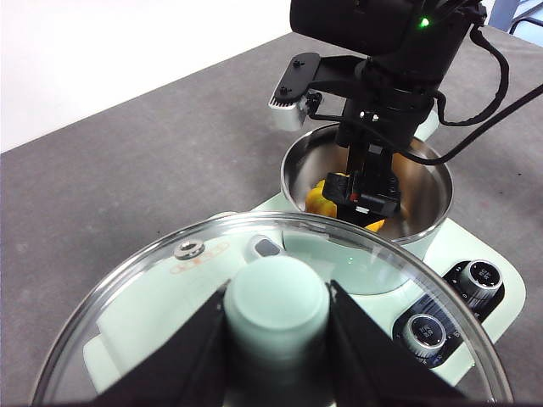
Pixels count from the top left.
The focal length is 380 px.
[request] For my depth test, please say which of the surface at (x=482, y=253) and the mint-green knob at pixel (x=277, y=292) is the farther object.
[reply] The surface at (x=482, y=253).
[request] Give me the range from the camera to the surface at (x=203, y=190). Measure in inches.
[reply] 21.1 inches.
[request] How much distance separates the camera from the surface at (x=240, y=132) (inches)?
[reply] 24.3 inches.
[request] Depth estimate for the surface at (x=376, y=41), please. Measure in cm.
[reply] 21.8 centimetres.
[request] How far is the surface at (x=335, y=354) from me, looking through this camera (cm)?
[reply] 9.4 centimetres.
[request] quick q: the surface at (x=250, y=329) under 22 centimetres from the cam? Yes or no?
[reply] Yes.
